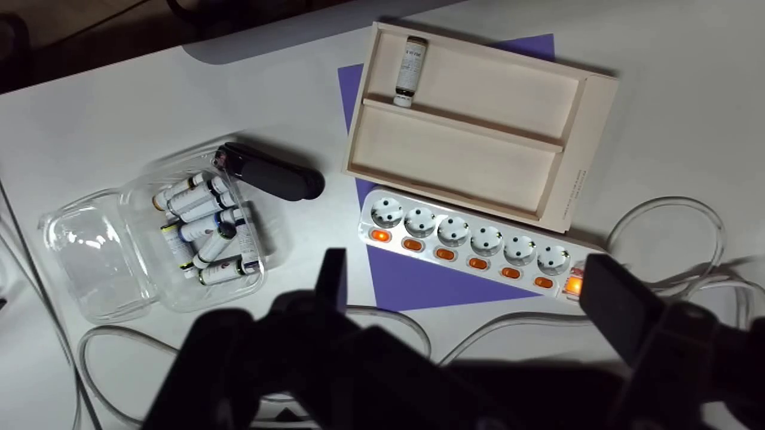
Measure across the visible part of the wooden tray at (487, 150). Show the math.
Real size ≈ 28.5 cm
Edge pixels: (357, 97), (592, 156)
Size in pixels = sqrt((592 - 357)^2 + (156 - 97)^2) = 242 px
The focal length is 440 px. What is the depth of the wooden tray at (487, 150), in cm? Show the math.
Depth = focal length * real size / size in pixels = 440 * 28.5 / 242 = 51.8 cm
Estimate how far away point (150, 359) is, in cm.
65.3
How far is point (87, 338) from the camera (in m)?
0.649
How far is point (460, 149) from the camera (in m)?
0.545
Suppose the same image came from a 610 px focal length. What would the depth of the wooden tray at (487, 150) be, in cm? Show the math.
Depth = focal length * real size / size in pixels = 610 * 28.5 / 242 = 71.8 cm
